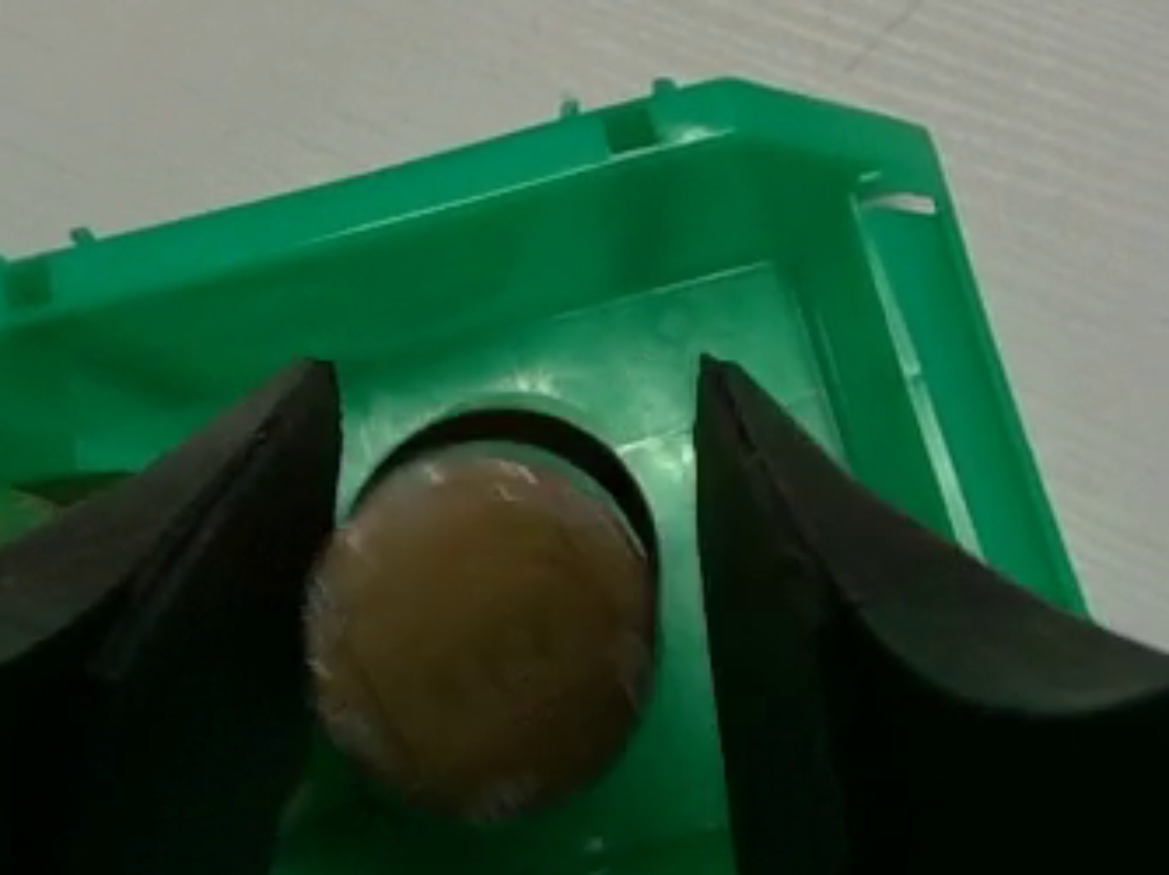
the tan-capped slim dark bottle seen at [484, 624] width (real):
1.1 inches
